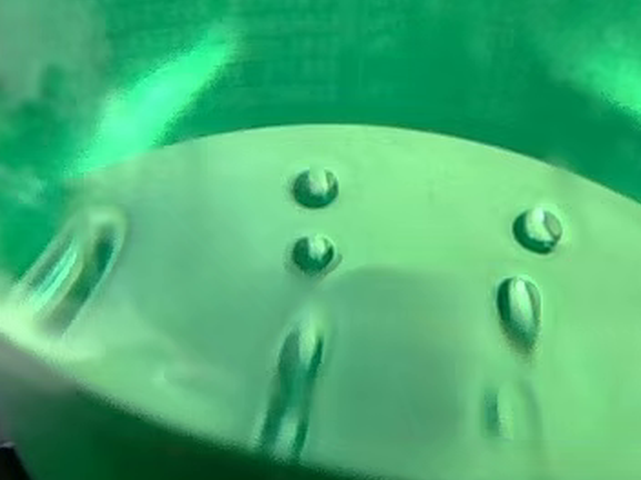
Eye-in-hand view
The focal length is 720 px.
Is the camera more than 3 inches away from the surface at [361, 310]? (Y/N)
Y.

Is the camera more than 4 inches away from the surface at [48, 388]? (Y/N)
N.

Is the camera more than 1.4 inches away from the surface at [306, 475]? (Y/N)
Y.

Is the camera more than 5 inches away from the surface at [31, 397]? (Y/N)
N.

